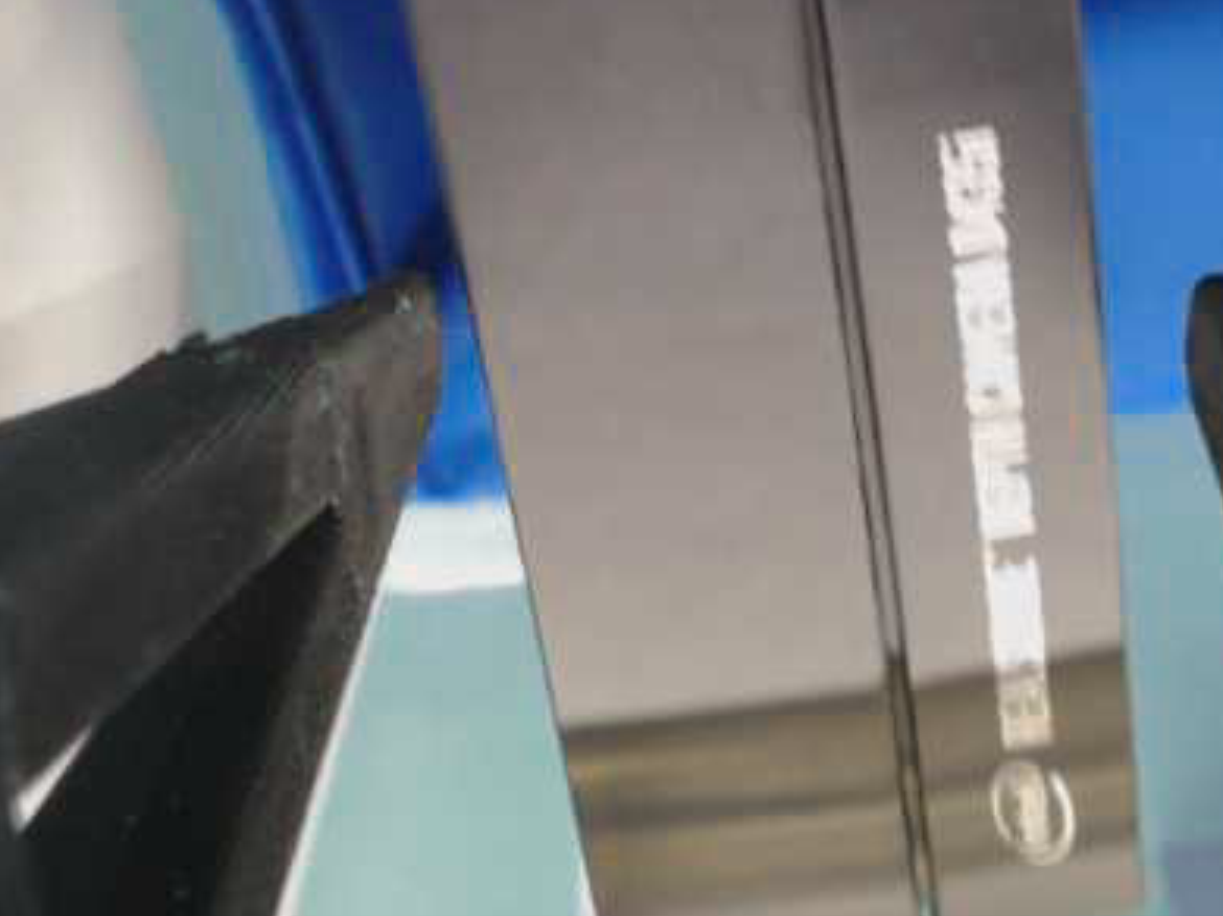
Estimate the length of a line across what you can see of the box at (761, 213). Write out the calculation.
Physical size ≈ 5.2 cm
Endpoints: (463, 236), (1088, 189)
Size in pixels = √((1088 - 463)² + (236 - 189)²) = 627 px
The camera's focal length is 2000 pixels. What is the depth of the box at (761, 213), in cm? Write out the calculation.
Distance = focal length · physical size / size in pixels = 2000 · 5.2 / 627 = 16.6 cm
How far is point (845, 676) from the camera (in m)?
0.184
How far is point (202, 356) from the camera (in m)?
0.139
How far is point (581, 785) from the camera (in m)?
0.188
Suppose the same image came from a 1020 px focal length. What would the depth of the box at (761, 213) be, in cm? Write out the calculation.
Distance = focal length · physical size / size in pixels = 1020 · 5.2 / 627 = 8.5 cm
